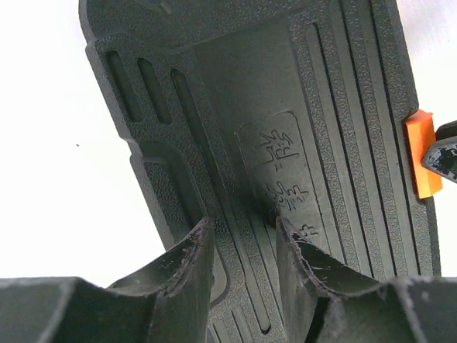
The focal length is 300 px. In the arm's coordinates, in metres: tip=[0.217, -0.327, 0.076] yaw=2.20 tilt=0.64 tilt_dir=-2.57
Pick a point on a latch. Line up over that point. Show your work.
Latch: pixel (420, 151)
Going straight down, the gripper lands at: (245, 224)
Error right in the picture ~ 0.082 m
Error up in the picture ~ 0.036 m
Picture right, in the arm's axes = (cos(yaw), sin(yaw)) = (cos(2.20), sin(2.20)) = (-0.589, 0.808)
Picture up, in the arm's axes = (-sin(yaw), cos(yaw)) = (-0.808, -0.589)
Move = error right * picture right + error up * picture up = 0.082 * (-0.589, 0.808) + 0.036 * (-0.808, -0.589) = (-0.077, 0.045) m
Target = tip + move = (0.217, -0.327) + (-0.077, 0.045) = (0.140, -0.282) m
Length of the move = sqrt((-0.077)**2 + 0.045**2) = 0.089 m
Lined up to begin with (within 0.02 m)? 0.089 >= 0.02, so no
